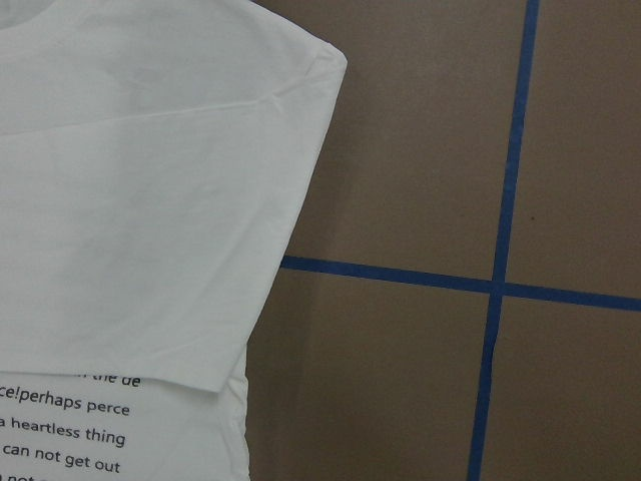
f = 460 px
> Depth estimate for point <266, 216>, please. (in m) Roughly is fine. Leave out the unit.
0.34
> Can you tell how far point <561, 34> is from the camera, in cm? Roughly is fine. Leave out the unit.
36
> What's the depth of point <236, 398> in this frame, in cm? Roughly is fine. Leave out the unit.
34
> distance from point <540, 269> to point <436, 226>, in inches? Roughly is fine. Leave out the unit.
3
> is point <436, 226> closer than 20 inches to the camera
Yes.
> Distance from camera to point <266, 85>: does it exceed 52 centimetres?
No.
